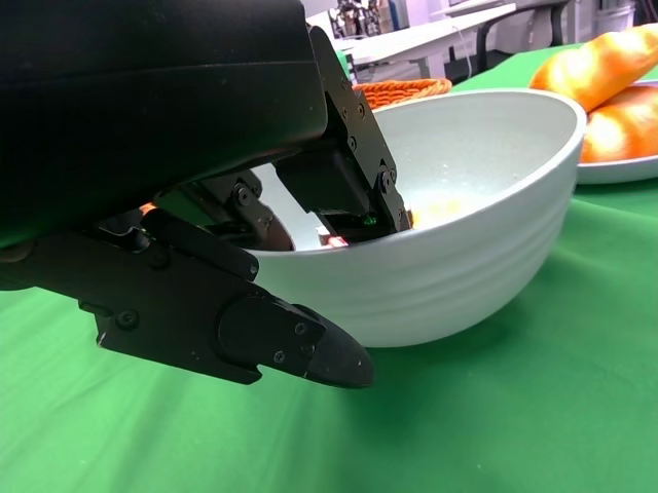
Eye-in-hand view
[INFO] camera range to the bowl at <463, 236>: 0.138 metres
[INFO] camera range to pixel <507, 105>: 0.246 metres
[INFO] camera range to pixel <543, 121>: 0.222 metres
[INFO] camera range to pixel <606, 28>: 2.071 metres
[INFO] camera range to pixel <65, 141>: 0.061 metres
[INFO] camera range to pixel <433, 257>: 0.141 metres
